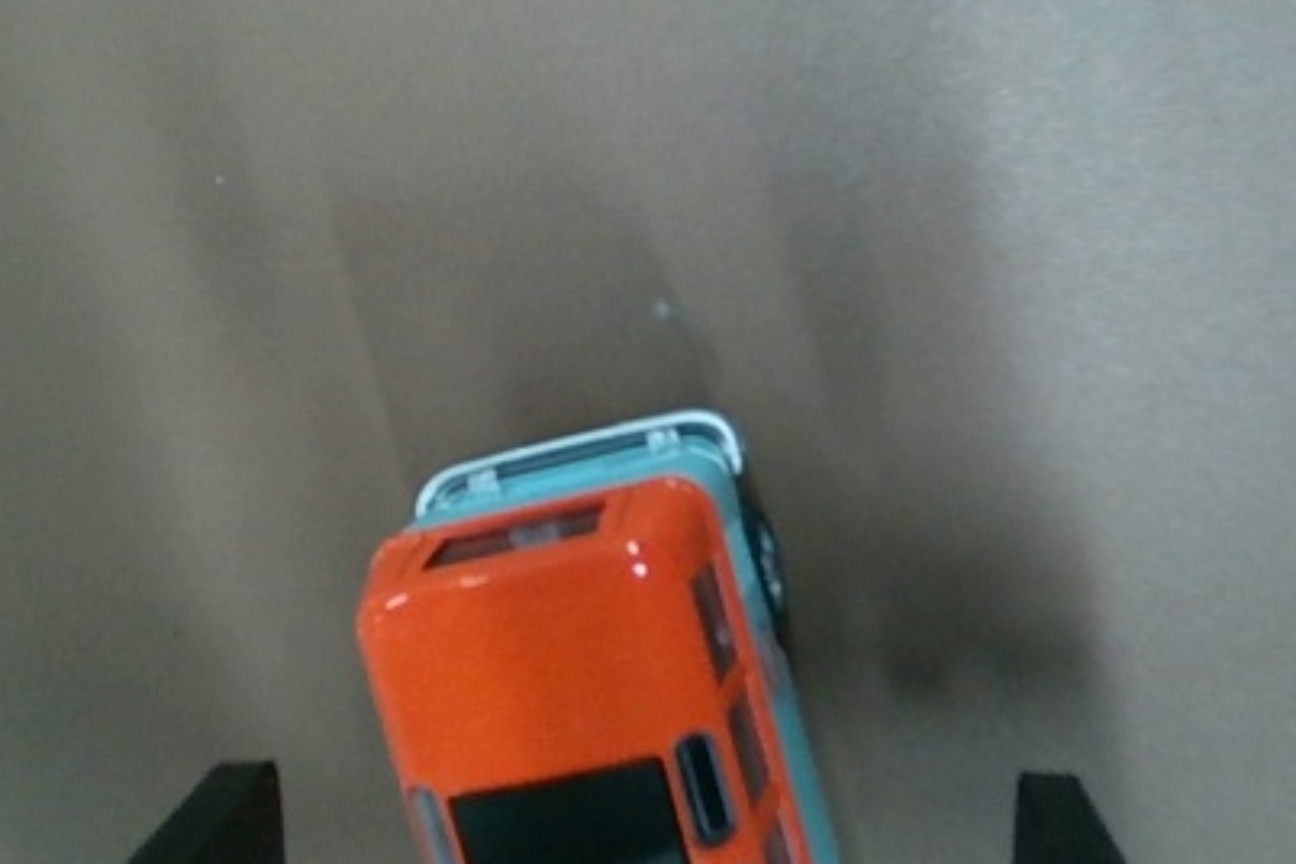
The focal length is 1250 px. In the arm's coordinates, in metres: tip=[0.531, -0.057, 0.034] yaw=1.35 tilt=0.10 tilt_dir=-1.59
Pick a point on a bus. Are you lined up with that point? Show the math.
Bus: at (623, 830)
Where the gripper would land: (661, 804)
Error right in the image: about -0.001 m
Error up in the image: about 0.008 m (as if seen from straight overhead; perspective puts the point's pixel below the landing spot)
Image right, in the arm's axes = (cos(yaw), sin(yaw)) = (cos(1.35), sin(1.35)) = (0.219, 0.976)
Image up, in the arm's axes = (-sin(yaw), cos(yaw)) = (-0.976, 0.219)
Move = error right * image right + error up * image up = -0.001 * (0.219, 0.976) + 0.008 * (-0.976, 0.219) = (-0.008, 0.001) m
New position = tip + move = (0.531, -0.057) + (-0.008, 0.001) = (0.523, -0.056) m
Distance to move = sqrt((-0.008)^2 + 0.001^2) = 0.008 m
Lined up (within 0.02 m)? 0.008 < 0.02, so yes
